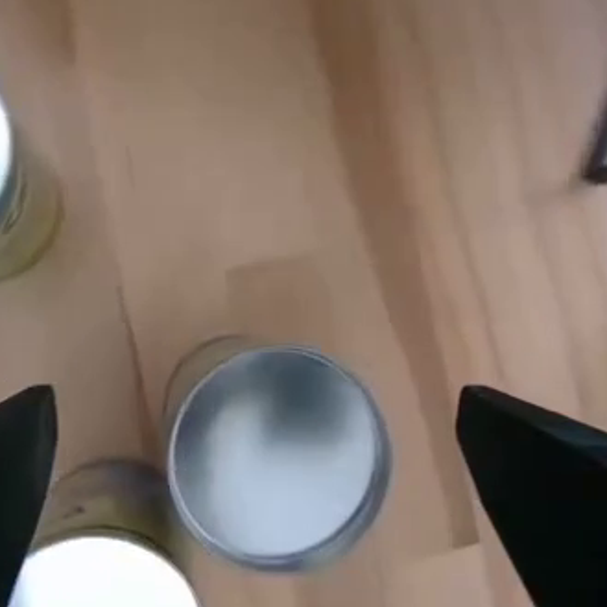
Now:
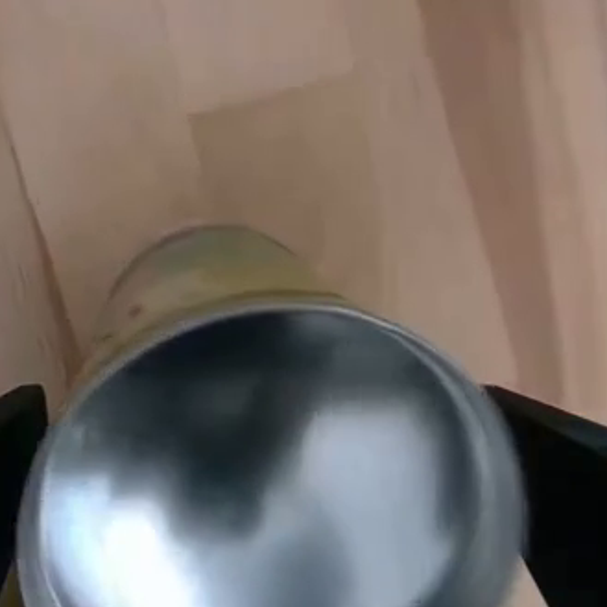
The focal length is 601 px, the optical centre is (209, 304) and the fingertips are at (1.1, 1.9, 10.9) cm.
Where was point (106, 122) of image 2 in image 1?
[177, 272]
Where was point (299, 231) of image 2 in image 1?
[289, 341]
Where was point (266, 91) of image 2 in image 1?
[271, 258]
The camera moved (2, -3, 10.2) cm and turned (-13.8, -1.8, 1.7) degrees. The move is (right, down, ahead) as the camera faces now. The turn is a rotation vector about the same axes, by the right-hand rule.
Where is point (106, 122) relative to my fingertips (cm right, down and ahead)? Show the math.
Same point in image 1: (177, 272)
Lens distortion: small
Corrected for the turn = (177, 272) rotated by (13.8, 1.8, -1.7) degrees = (192, 123)
Disparity in x = 192 - 106 = 86 px
Pixels from centre = 192 - 209 = -17 px
Depth = (focal length * move right - pixels from centre * move ahead) / disparity = (601 * 2 - (-17) * 10.2) / 86 = (1202 - (-173.4)) / 86 = 1375.4 / 86 = 16.0 cm
Right of the camera = (x - centre x) * depth / focal length = (106 - 209) * 16.0 / 601 = -2.7 cm
Down from the camera = (y - centre y) * depth / focal length = (122 - 304) * 16.0 / 601 = -4.8 cm
Offset = (right, down, depth) - fingertips = (-2.7, -4.8, 16.0) - (1.1, 1.9, 10.9) = (-3.8, -6.7, 5.1) cm
Between the fingers? no
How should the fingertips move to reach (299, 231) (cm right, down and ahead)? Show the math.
Same point in image 1: (289, 341)
Lens distortion: small
Corrected for the turn = (289, 341) rotated by (13.8, 1.8, -1.7) degrees = (309, 192)
Disparity in y = 192 - 231 = -39 px
Pixels from centre = 192 - 304 = -112 px
Depth = (focal length * move down - pixels from centre * move ahead) / disparity = (601 * (-3) - (-112) * 10.2) / (-39) = (-1803 - (-1142.4)) / (-39) = -660.6 / (-39) = 16.9 cm
Right of the camera = (x - centre x) * depth / focal length = (299 - 209) * 16.9 / 601 = 2.5 cm
Down from the camera = (y - centre y) * depth / focal length = (231 - 304) * 16.9 / 601 = -2.1 cm
Offset = (right, down, depth) - fingertips = (2.5, -2.1, 16.9) - (1.1, 1.9, 10.9) = (1.4, -4.0, 6.0) cm
Between the fingers? no
